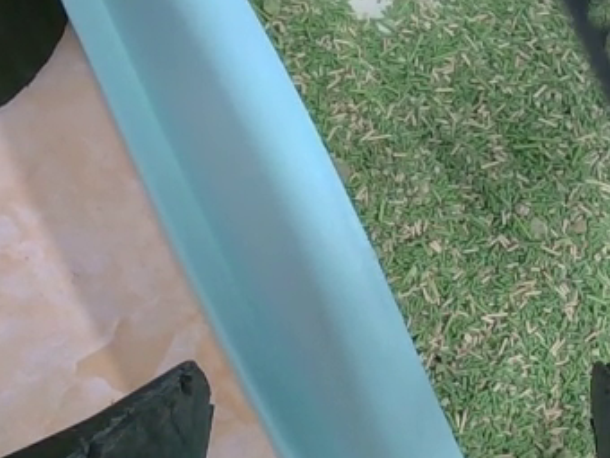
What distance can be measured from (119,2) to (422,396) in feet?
0.506

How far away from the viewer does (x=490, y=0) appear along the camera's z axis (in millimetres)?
369

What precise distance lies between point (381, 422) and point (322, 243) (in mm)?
49

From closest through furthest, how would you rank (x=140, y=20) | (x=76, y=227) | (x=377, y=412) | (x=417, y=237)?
(x=377, y=412), (x=140, y=20), (x=417, y=237), (x=76, y=227)

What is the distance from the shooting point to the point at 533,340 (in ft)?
1.014

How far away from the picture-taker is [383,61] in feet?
1.161

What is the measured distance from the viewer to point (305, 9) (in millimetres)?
358

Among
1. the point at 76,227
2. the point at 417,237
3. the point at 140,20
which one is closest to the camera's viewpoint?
the point at 140,20

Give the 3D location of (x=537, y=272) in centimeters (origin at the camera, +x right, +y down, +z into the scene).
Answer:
(10.8, 2.0, 31.4)

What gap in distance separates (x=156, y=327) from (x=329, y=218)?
176 mm

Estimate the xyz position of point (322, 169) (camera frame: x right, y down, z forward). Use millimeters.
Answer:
(5, -15, 178)

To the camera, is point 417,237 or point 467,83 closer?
point 417,237

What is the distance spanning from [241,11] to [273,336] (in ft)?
0.315

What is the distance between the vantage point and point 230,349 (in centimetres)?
23.5

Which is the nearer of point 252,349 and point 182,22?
point 182,22

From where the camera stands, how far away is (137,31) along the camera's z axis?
0.755 ft

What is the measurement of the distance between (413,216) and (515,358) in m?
0.080

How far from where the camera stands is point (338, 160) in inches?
12.89

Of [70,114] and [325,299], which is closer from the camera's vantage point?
[325,299]

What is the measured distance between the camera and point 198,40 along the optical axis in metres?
0.190

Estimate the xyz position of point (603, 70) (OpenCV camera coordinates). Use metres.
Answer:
(0.081, -0.043, 0.185)

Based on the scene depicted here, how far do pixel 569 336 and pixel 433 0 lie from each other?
18.6cm

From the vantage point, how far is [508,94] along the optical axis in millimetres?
341
